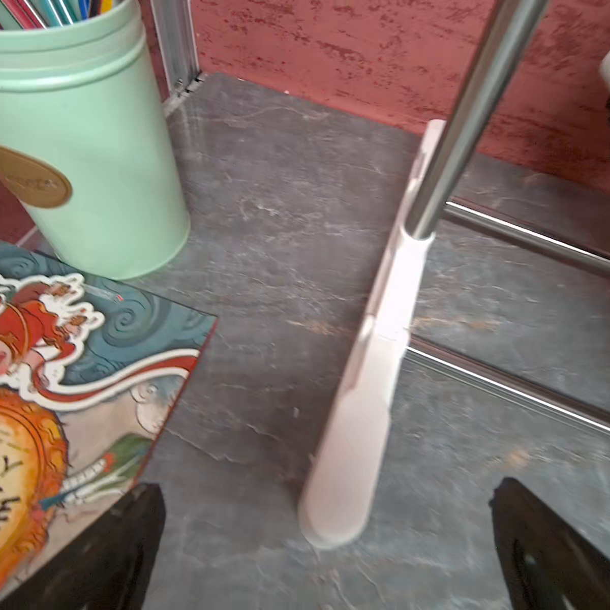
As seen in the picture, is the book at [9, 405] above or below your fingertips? above
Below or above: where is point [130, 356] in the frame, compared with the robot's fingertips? above
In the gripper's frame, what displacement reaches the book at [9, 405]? 189 mm left; 56 mm down; 95 mm forward
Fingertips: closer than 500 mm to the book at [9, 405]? yes
